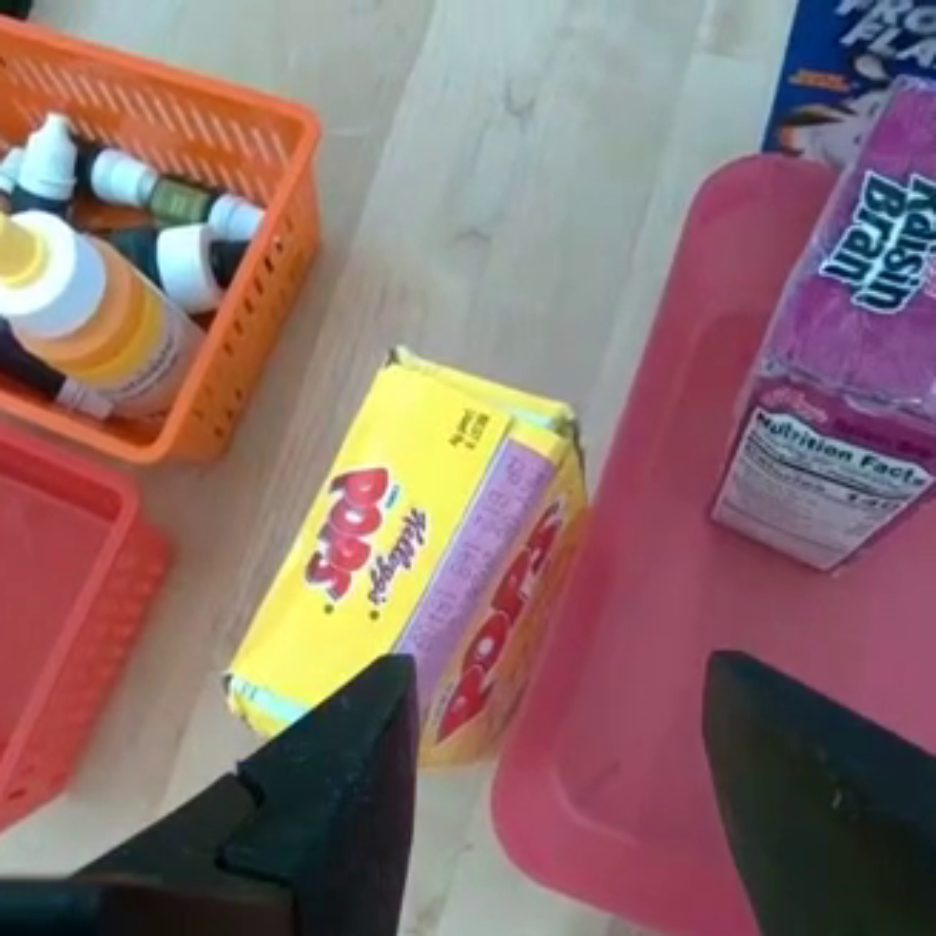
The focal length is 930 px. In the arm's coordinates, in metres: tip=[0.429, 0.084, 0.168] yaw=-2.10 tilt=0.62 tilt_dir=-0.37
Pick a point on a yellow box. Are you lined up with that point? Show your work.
Yellow box: pixel (412, 589)
Where the gripper would land, going straight down: (575, 736)
Offset right in the image ≈ -0.026 m
Offset up in the image ≈ 0.021 m
Image right, in the arm's axes = (cos(yaw), sin(yaw)) = (cos(-2.10), sin(-2.10)) = (-0.505, -0.863)
Image up, in the arm's axes = (-sin(yaw), cos(yaw)) = (0.863, -0.505)
Move = offset right × image right + offset up × image up = -0.026 × (-0.505, -0.863) + 0.021 × (0.863, -0.505) = (0.031, 0.012) m
New position = tip + move = (0.429, 0.084) + (0.031, 0.012) = (0.460, 0.096) m
Length of the move = √(0.031² + 0.012²) = 0.033 m
Lined up (within 0.02 m)? 0.033 ≥ 0.02, so no
